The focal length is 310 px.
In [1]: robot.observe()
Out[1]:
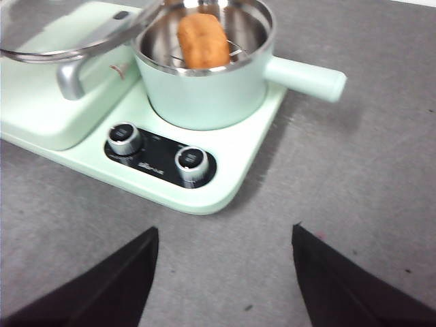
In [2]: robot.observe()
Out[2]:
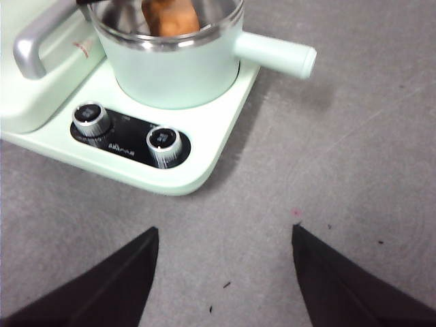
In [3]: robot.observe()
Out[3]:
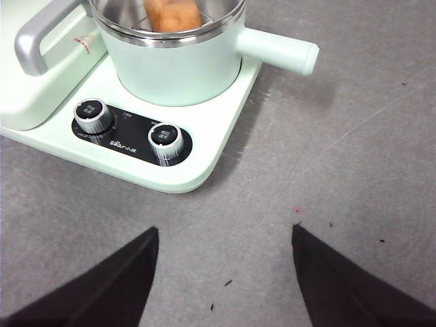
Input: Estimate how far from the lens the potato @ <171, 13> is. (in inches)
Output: about 12.1 inches
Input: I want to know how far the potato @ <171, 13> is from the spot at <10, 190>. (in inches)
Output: about 10.5 inches
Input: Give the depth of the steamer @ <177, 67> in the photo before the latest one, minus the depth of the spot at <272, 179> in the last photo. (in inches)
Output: -2.5 inches
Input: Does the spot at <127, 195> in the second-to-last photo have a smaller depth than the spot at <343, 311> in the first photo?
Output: no
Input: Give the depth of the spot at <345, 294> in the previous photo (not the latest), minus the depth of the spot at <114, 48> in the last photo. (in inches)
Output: -9.0 inches
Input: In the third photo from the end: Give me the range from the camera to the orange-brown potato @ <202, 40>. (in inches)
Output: about 12.8 inches
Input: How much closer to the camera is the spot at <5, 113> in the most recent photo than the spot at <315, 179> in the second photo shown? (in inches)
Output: 2.3 inches
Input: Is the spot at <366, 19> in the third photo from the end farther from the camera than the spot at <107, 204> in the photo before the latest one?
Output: yes
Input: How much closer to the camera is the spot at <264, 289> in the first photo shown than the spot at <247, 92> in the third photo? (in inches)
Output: 2.6 inches
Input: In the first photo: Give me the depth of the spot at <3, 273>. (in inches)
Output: about 12.8 inches
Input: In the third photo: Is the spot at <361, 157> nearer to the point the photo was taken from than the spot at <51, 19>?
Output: no
